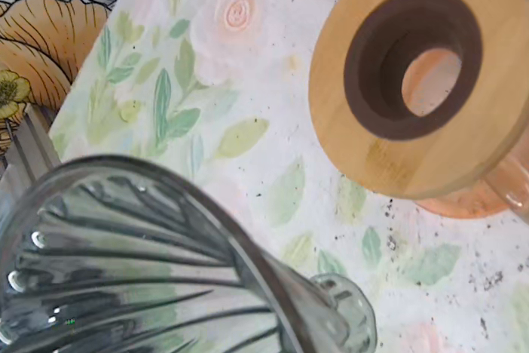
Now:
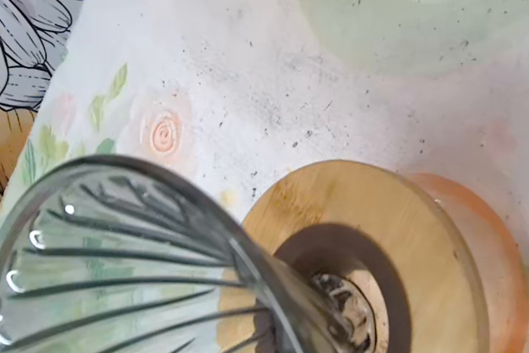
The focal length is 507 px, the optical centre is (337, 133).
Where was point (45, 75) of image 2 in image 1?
out of view
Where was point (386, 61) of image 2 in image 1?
out of view
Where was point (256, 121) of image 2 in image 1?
out of view
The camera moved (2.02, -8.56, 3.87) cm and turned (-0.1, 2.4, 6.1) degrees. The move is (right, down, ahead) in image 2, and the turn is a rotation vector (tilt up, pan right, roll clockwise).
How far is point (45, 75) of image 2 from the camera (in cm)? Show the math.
Same point in image 1: out of view, so can't triangulate
Estimated depth: about 54.4 cm
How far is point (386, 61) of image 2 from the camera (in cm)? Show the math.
Same point in image 1: out of view, so can't triangulate
Estimated depth: about 28.5 cm
